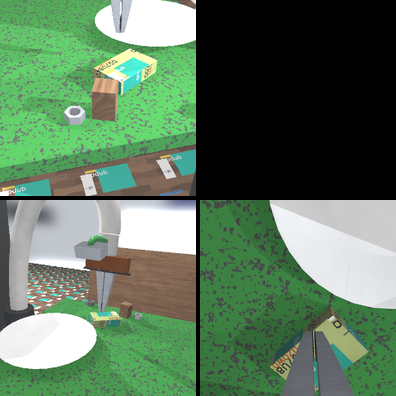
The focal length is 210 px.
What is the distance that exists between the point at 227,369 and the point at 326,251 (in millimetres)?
189

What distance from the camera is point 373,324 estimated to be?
233mm

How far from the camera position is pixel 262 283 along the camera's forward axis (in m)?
0.224

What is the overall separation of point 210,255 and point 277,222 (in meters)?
0.082

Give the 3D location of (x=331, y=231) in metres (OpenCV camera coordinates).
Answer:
(0.032, -0.063, 0.197)

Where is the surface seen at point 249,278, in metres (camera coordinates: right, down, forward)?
(-0.051, -0.020, 0.223)

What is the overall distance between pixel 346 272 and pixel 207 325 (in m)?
0.165

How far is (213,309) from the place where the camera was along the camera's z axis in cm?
23.7

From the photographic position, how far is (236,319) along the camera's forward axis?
0.787 feet

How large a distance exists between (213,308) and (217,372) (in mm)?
88

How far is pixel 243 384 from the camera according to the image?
270 mm

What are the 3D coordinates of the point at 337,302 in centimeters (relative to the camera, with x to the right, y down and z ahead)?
(4.3, 0.5, 22.7)

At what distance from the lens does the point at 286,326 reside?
24.0cm

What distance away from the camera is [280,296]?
0.747 feet

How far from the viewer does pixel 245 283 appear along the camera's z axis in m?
0.225

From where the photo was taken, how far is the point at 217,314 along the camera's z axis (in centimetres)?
23.8

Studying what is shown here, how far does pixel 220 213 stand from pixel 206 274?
2.48 inches
